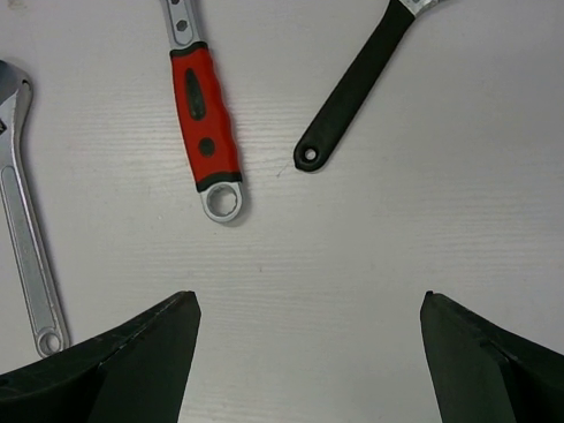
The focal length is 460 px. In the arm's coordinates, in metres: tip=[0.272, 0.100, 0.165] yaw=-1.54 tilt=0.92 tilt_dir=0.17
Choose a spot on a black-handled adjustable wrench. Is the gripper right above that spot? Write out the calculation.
Black-handled adjustable wrench: at (357, 74)
Going straight down, the gripper lands at: (353, 280)
Offset right in the picture ≈ 0.005 m
Offset up in the picture ≈ 0.141 m
Picture right, in the arm's axes = (cos(yaw), sin(yaw)) = (cos(-1.54), sin(-1.54)) = (0.031, -1.000)
Picture up, in the arm's axes = (-sin(yaw), cos(yaw)) = (1.000, 0.031)
Move = offset right · picture right + offset up · picture up = 0.005 · (0.031, -1.000) + 0.141 · (1.000, 0.031) = (0.141, -0.001) m
Goal = tip + move = (0.272, 0.100) + (0.141, -0.001) = (0.413, 0.099) m
Distance to move = √(0.141² + (-0.001)²) = 0.141 m
Lined up (within 0.02 m)? 0.141 ≥ 0.02, so no
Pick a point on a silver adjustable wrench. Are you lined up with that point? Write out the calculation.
Silver adjustable wrench: at (17, 218)
Going straight down, the gripper lands at: (353, 280)
Offset right in the picture ≈ -0.265 m
Offset up in the picture ≈ 0.048 m
Picture right, in the arm's axes = (cos(yaw), sin(yaw)) = (cos(-1.54), sin(-1.54)) = (0.031, -1.000)
Picture up, in the arm's axes = (-sin(yaw), cos(yaw)) = (1.000, 0.031)
Move = offset right · picture right + offset up · picture up = -0.265 · (0.031, -1.000) + 0.048 · (1.000, 0.031) = (0.040, 0.266) m
Goal = tip + move = (0.272, 0.100) + (0.040, 0.266) = (0.312, 0.366) m
Distance to move = √(0.040² + 0.266²) = 0.269 m
Lined up (within 0.02 m)? 0.269 ≥ 0.02, so no
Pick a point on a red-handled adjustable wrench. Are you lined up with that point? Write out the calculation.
Red-handled adjustable wrench: at (205, 126)
Going straight down, the gripper lands at: (353, 280)
Offset right in the picture ≈ -0.102 m
Offset up in the picture ≈ 0.108 m
Picture right, in the arm's axes = (cos(yaw), sin(yaw)) = (cos(-1.54), sin(-1.54)) = (0.031, -1.000)
Picture up, in the arm's axes = (-sin(yaw), cos(yaw)) = (1.000, 0.031)
Move = offset right · picture right + offset up · picture up = -0.102 · (0.031, -1.000) + 0.108 · (1.000, 0.031) = (0.105, 0.105) m
Goal = tip + move = (0.272, 0.100) + (0.105, 0.105) = (0.377, 0.205) m
Distance to move = √(0.105² + 0.105²) = 0.148 m
Lined up (within 0.02 m)? 0.148 ≥ 0.02, so no
